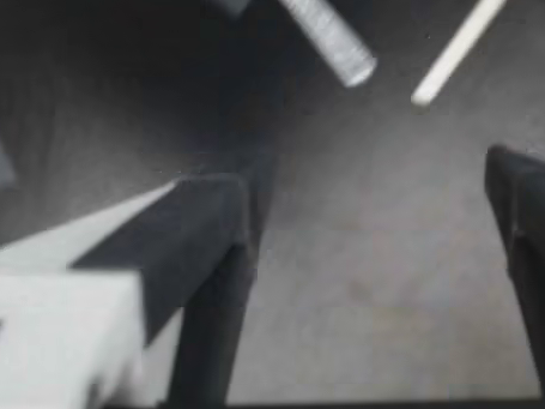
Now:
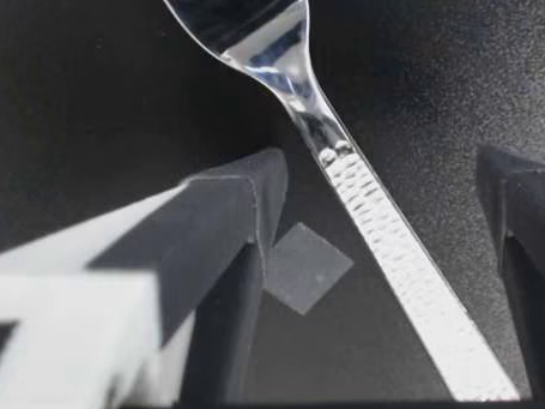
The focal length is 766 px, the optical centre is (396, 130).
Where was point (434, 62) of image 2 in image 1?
out of view
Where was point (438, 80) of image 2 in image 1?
out of view
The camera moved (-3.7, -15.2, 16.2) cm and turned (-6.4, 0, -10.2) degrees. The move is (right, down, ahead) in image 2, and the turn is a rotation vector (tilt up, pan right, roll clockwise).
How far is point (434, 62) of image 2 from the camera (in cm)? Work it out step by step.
In image 1: out of view, so can't triangulate
Depth: about 16.9 cm
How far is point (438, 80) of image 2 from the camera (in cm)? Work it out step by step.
In image 1: out of view, so can't triangulate
Depth: about 17.1 cm
